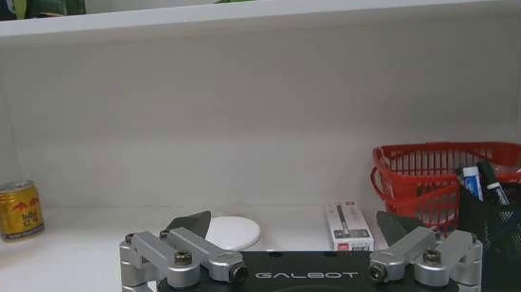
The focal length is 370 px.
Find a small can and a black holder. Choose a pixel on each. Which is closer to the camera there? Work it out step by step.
Small can: pixel (19, 213), depth ≈ 61.5 cm
Black holder: pixel (514, 231), depth ≈ 40.8 cm
Comparison: 40.8 < 61.5
Closer to the camera: black holder
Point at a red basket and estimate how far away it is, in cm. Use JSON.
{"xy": [413, 178], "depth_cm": 48.9}
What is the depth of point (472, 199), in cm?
43.8
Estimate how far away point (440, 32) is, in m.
0.620
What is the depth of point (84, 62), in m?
0.700
